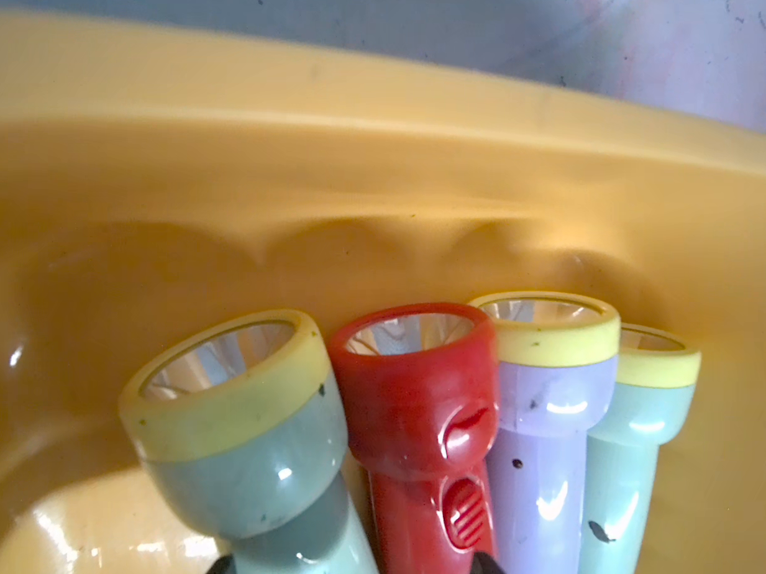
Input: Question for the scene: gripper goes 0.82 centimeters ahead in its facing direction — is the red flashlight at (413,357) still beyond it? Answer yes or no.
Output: yes
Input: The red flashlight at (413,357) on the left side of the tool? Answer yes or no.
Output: no
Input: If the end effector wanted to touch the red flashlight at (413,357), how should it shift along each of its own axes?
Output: right by 1.4 centimeters, up by 3.9 centimeters, forward by 1.9 centimeters
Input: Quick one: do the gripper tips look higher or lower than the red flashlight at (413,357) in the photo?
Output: lower
